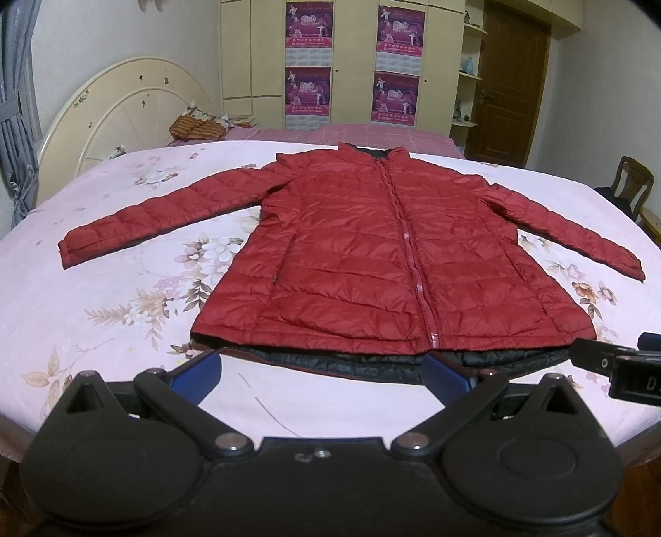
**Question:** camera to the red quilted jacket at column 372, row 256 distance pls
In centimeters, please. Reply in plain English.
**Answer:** The camera is separated from the red quilted jacket at column 372, row 256 by 37.1 centimeters.

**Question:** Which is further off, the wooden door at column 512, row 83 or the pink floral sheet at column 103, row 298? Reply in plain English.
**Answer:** In terms of distance to the camera, between the wooden door at column 512, row 83 and the pink floral sheet at column 103, row 298 the larger belongs to the wooden door.

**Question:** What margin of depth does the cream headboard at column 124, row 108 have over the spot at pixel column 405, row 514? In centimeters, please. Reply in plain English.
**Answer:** Measured from the camera, the cream headboard at column 124, row 108 sits behind the spot at pixel column 405, row 514 by 103.7 centimeters.

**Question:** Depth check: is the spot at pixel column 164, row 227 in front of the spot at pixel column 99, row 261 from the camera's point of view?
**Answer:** nope

